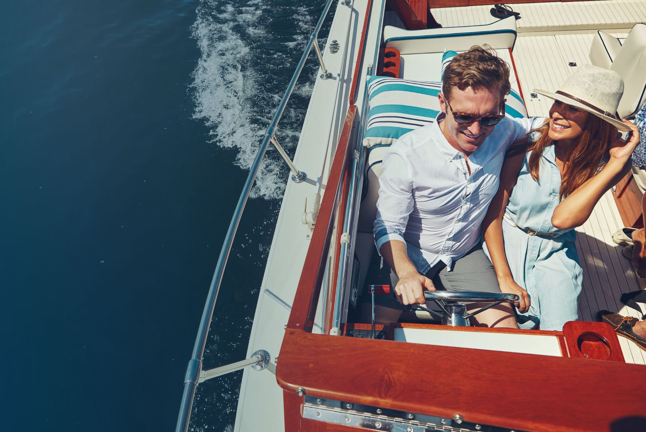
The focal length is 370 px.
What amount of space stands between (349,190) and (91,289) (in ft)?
11.0

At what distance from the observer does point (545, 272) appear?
1598 millimetres

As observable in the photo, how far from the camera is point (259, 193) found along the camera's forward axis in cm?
401

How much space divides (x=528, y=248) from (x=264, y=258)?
8.14 ft

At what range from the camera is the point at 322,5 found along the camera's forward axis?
5.96m

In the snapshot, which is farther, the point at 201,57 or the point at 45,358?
the point at 201,57

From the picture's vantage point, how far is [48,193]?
4.56 m

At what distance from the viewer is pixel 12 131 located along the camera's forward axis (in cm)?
529

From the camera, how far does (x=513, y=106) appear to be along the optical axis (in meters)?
2.22

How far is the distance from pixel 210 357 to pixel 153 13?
652cm

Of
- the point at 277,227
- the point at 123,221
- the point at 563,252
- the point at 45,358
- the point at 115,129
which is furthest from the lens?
the point at 115,129

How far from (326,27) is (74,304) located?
5.02m

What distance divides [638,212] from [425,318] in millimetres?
1617

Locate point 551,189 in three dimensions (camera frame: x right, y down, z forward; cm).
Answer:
(93, -11, 150)

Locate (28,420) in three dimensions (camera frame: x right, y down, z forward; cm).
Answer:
(-257, 178, 319)

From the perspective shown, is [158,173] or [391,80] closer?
[391,80]

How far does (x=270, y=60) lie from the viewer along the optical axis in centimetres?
525

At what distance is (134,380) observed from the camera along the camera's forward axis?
3.18 m

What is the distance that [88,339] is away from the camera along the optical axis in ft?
11.3

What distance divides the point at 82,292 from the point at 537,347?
4067mm

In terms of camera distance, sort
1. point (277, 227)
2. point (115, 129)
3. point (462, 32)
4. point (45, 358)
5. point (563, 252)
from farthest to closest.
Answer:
point (115, 129)
point (45, 358)
point (462, 32)
point (277, 227)
point (563, 252)

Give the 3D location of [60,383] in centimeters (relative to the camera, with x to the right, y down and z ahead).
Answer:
(-236, 151, 330)
